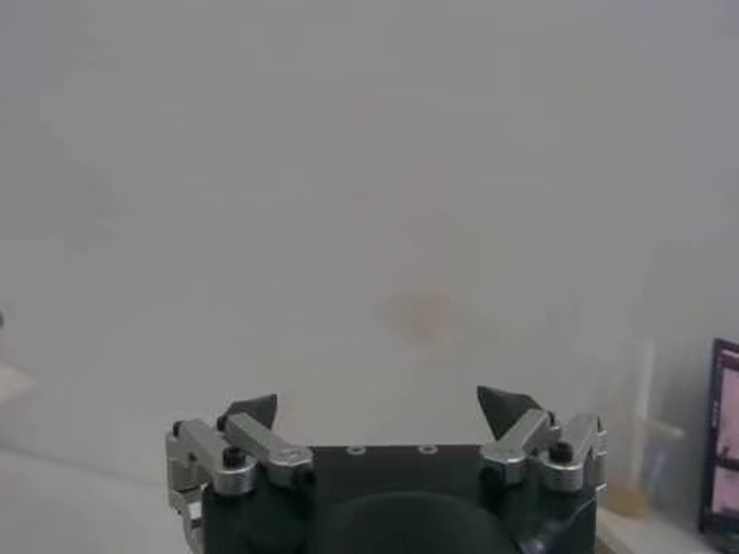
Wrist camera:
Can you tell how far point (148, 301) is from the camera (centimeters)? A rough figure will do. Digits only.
65
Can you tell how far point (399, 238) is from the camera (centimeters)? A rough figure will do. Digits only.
67
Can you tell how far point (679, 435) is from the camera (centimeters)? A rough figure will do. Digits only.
60
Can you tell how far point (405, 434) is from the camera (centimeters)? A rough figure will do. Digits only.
68
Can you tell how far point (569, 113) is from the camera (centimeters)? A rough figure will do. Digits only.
69
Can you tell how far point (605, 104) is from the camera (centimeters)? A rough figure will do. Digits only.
69
